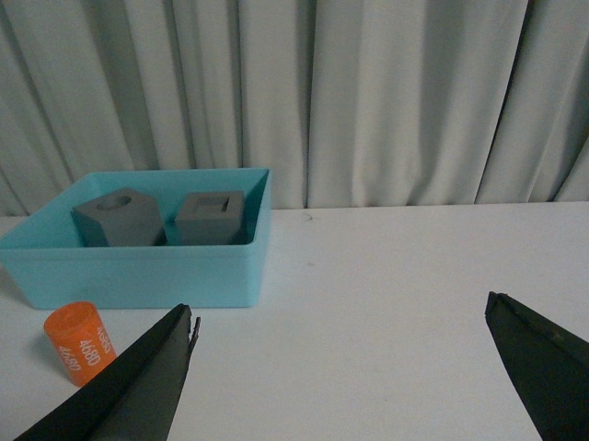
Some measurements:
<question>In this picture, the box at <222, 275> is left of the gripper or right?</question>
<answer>left</answer>
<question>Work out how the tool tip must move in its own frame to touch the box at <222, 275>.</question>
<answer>9.6 cm to the left, 20.3 cm down, 27.5 cm forward</answer>
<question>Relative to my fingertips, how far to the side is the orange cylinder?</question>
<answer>21.6 cm to the left</answer>
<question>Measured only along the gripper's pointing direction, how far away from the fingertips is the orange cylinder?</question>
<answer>about 17.0 cm</answer>
